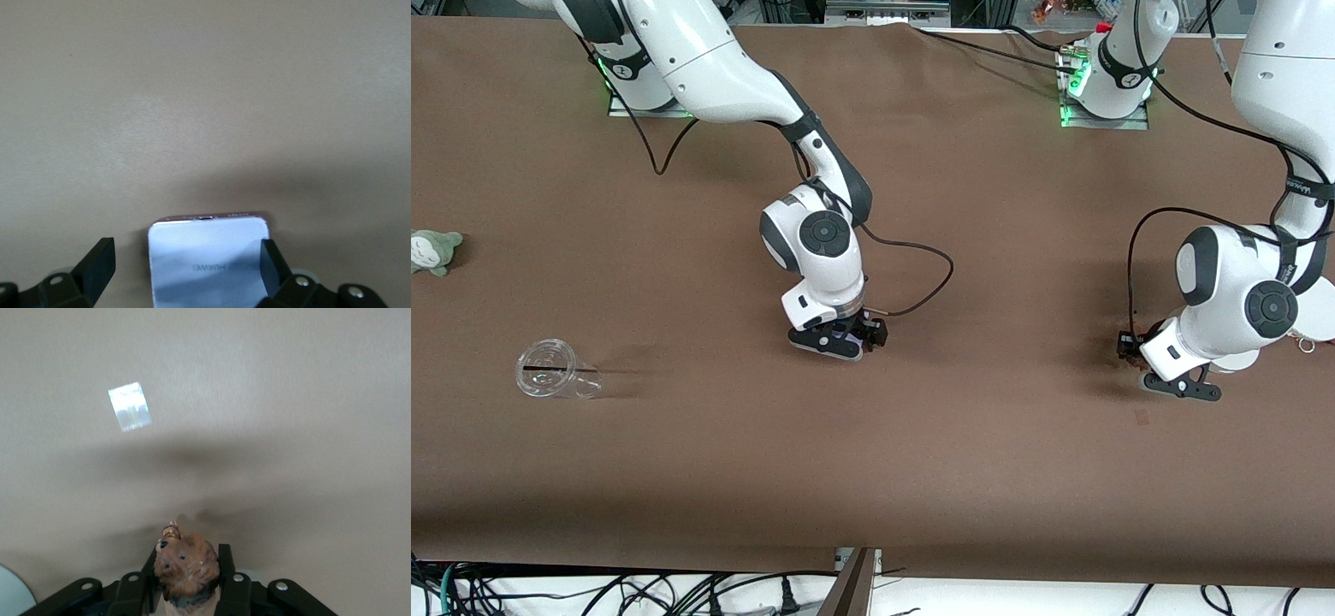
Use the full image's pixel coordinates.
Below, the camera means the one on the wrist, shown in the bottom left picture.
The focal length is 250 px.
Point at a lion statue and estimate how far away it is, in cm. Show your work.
Pixel: (187, 568)
Edge pixels: (154, 568), (220, 568)
Size in pixels = 220 − 154 = 66 px
Real size ≈ 3.4 cm
Depth = focal length × real size ÷ size in pixels = 250 × 3.4 ÷ 66 = 12.9 cm
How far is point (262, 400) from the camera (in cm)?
18.7
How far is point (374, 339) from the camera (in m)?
0.184
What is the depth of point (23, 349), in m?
0.171
